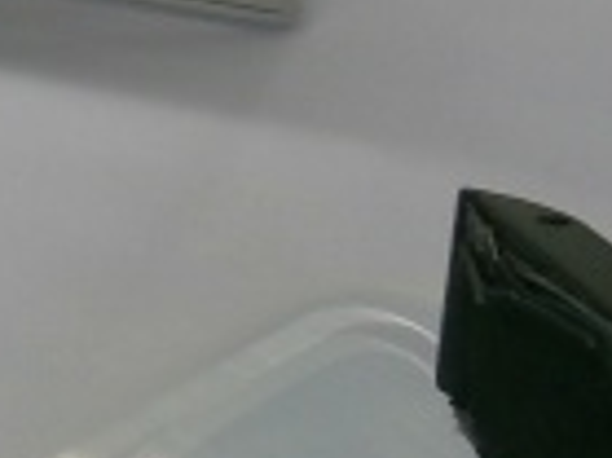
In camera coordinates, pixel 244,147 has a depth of 30 cm.
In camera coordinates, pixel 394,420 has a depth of 24 cm.
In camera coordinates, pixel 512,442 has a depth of 9 cm.
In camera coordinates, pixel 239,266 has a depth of 27 cm.
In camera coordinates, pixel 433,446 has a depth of 24 cm.
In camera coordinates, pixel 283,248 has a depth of 27 cm.
